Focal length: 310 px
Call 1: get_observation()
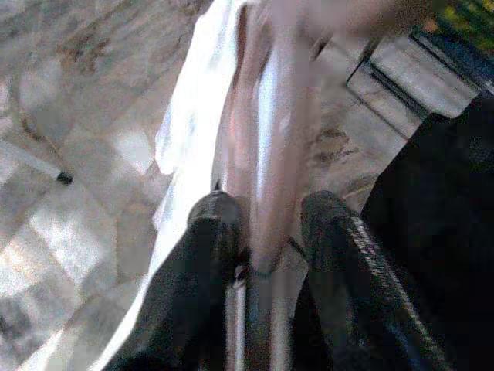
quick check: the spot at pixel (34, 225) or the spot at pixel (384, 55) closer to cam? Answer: The spot at pixel (34, 225).
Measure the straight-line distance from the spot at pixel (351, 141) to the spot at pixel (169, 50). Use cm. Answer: Straight line: 67.2 centimetres.
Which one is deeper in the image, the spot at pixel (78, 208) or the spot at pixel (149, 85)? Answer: Farther: the spot at pixel (149, 85)
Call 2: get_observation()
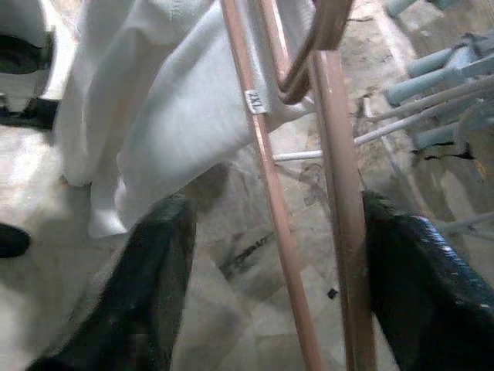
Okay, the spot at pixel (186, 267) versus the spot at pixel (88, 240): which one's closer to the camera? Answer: The spot at pixel (186, 267) is closer to the camera.
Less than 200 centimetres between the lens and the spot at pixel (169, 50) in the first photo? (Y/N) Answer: Y
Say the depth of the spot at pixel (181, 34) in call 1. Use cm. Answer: I'd estimate 106.5 centimetres.
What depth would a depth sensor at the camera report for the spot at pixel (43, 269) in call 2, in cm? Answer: Roughly 65.8 centimetres from the viewpoint.
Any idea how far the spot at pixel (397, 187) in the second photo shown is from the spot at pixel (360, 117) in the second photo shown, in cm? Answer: ~30.2 centimetres
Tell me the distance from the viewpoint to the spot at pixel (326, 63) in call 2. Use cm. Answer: 7.8 centimetres from the camera.
